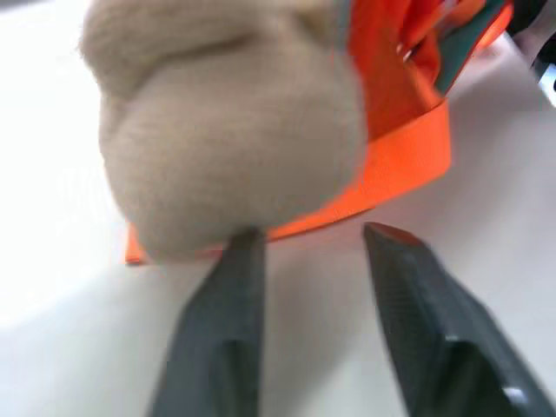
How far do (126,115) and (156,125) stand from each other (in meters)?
0.013

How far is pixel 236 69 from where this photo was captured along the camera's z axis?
2.98 inches

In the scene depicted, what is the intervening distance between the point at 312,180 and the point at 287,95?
0.83 inches

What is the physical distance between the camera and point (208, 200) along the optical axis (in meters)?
0.079

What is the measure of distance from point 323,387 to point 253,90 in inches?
3.40

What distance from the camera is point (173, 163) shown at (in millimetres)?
76

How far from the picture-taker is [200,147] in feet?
0.246

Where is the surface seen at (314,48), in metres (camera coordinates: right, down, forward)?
(0.008, -0.036, 0.076)

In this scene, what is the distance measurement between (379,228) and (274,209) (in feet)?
0.118

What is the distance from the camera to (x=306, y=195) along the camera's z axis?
8.6cm

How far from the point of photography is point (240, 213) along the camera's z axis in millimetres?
82

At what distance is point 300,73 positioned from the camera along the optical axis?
0.075 metres

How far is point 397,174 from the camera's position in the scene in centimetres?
11.7

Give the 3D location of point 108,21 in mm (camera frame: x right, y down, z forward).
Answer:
(-37, -41, 73)

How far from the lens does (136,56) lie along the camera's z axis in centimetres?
7.7

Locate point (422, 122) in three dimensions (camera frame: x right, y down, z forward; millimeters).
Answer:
(47, -28, 110)

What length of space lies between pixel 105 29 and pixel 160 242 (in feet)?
0.164
